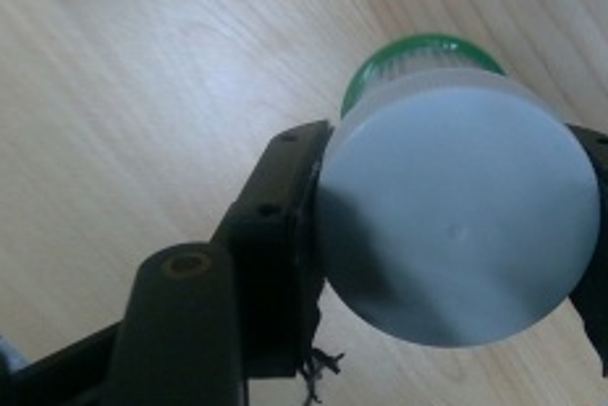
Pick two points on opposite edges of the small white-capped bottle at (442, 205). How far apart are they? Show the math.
Real size ≈ 4.1 cm
Edge pixels: (352, 310), (536, 98)
Apparent size = √((536 − 352)² + (310 − 98)²) = 281 px
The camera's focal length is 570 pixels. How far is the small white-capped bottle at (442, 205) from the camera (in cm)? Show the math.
Distance = focal length × real size / apparent size = 570 × 4.1 / 281 = 8.3 cm
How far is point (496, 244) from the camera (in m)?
0.083
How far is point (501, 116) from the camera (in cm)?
7.9
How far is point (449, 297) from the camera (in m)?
0.085
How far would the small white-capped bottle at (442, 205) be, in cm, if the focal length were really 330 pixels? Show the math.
Distance = focal length × real size / apparent size = 330 × 4.1 / 281 = 4.8 cm
